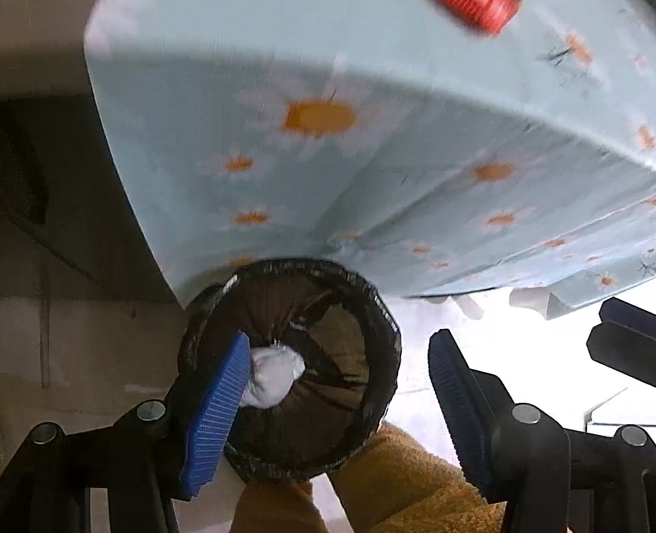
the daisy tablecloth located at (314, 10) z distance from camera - 10.6 cm
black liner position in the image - (385, 324)
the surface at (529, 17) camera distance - 15.6 cm
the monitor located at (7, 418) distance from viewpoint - not in view
